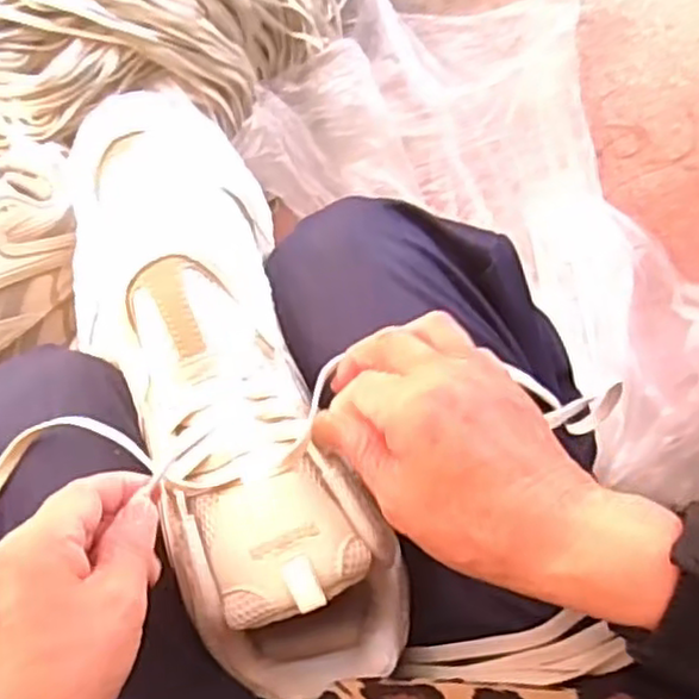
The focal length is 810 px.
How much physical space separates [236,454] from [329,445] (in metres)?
0.040

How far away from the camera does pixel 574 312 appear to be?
31.61 inches

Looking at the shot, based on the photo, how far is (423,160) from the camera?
0.904m

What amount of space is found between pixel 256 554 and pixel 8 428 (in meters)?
0.145

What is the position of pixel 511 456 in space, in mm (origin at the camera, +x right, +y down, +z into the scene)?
(58, 40, 300)

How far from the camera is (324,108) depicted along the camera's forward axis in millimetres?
833

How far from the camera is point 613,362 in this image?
78.8cm

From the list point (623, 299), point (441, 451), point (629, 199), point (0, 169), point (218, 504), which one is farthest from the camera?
point (629, 199)

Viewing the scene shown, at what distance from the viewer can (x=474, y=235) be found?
0.443 metres

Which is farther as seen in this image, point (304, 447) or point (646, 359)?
point (646, 359)

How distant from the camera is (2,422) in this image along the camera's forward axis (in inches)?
14.81

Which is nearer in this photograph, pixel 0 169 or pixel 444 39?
pixel 0 169

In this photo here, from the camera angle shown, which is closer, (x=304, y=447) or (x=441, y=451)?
(x=441, y=451)

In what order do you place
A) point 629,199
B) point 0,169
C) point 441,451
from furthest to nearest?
point 629,199 → point 0,169 → point 441,451

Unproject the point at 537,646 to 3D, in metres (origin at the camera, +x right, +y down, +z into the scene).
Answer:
(0.082, 0.131, 0.357)

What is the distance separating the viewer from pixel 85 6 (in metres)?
0.653

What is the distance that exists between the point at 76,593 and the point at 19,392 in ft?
0.468

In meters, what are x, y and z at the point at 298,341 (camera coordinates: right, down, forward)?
(-0.026, -0.003, 0.405)

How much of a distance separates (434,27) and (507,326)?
638mm

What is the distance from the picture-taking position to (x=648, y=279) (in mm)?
861

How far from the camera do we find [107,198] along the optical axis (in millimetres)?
456

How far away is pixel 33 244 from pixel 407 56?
19.61 inches
